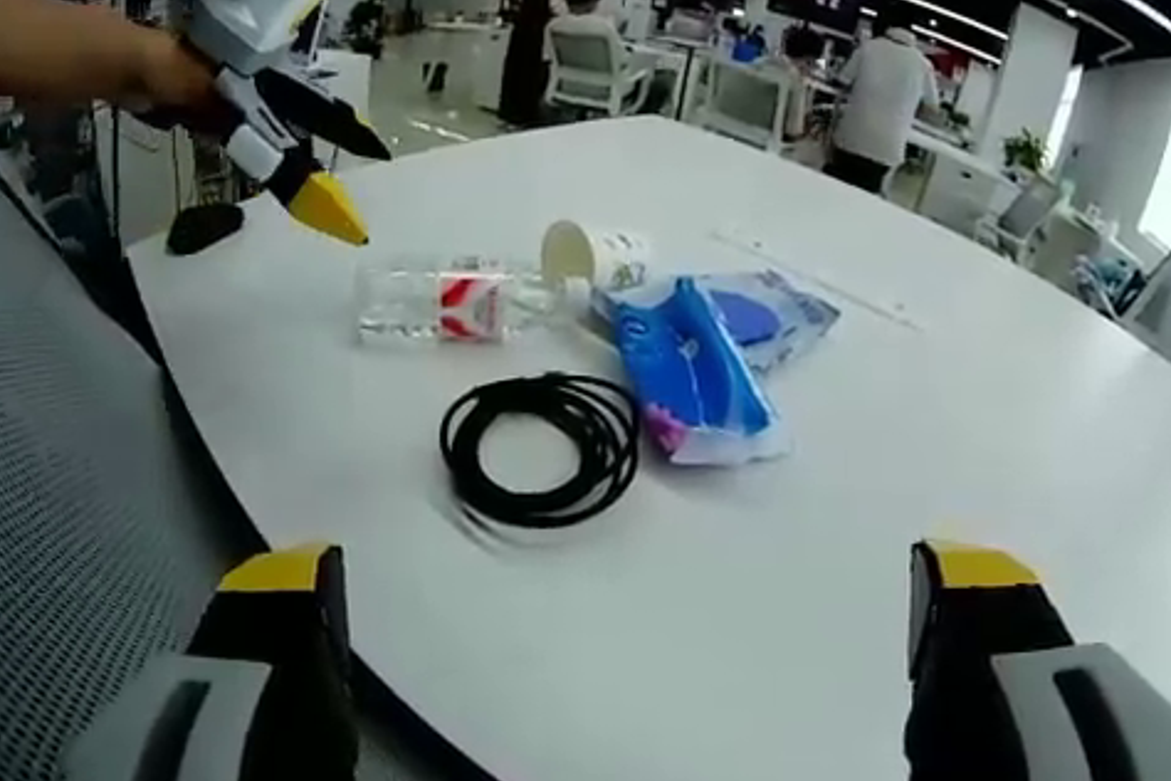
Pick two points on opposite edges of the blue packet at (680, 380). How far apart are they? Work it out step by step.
Physical span ≈ 7.4 cm
Opposite edges: (637, 395), (745, 359)
Span in pixels = √((745 − 637)² + (395 − 359)²) = 114 px
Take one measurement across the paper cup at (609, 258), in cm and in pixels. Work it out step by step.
Physical span ≈ 9.4 cm
Opposite edges: (541, 248), (648, 265)
Span in pixels = √((648 − 541)² + (265 − 248)²) = 108 px
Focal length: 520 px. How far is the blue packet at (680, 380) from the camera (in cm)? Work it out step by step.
Distance = focal length × physical span ÷ span in pixels = 520 × 7.4 ÷ 114 = 33.8 cm
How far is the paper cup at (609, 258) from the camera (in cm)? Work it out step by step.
Distance = focal length × physical span ÷ span in pixels = 520 × 9.4 ÷ 108 = 45.3 cm
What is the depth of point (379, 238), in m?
0.491
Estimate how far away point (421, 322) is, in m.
0.359
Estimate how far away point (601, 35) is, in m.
2.570
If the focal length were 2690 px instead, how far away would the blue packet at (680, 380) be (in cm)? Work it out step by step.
Distance = focal length × physical span ÷ span in pixels = 2690 × 7.4 ÷ 114 = 174.6 cm
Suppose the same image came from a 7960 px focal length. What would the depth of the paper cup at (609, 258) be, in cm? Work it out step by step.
Distance = focal length × physical span ÷ span in pixels = 7960 × 9.4 ÷ 108 = 692.8 cm
